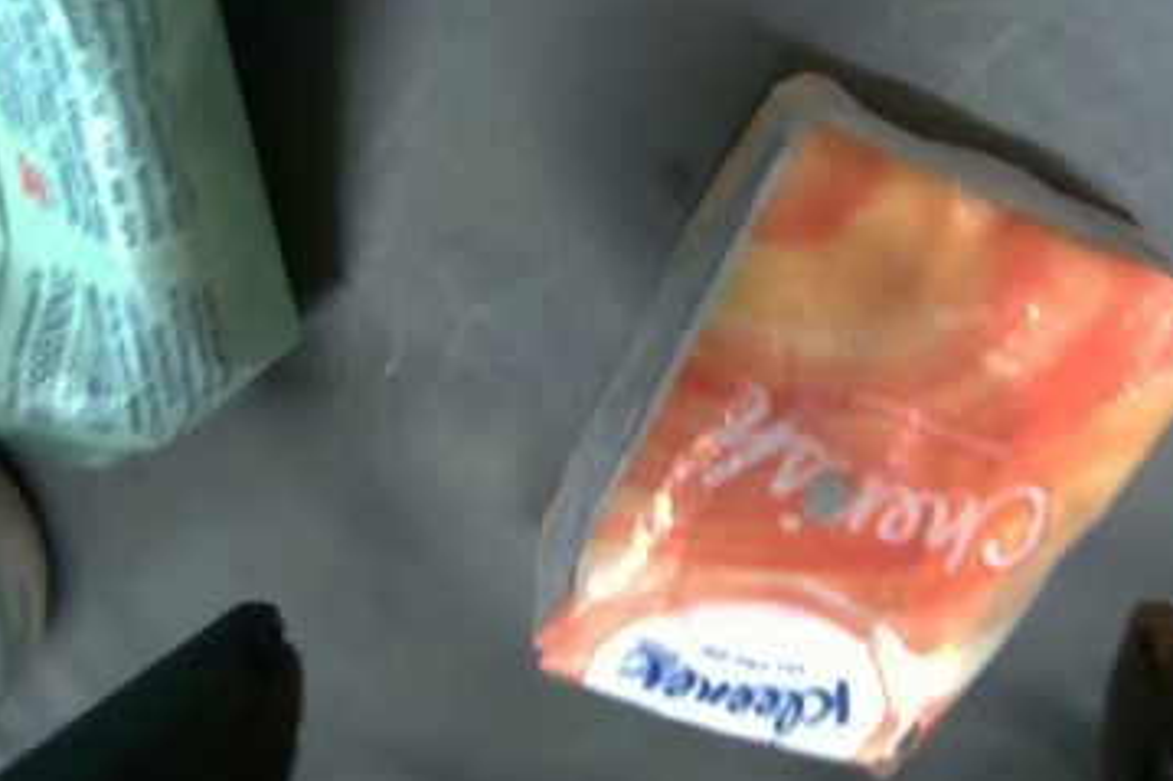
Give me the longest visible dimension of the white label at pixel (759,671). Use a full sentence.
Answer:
The estimated length of the white label at pixel (759,671) is 3.1 cm.
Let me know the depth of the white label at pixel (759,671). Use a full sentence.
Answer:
Along the camera's viewing axis, the white label at pixel (759,671) is 11.5 cm out.
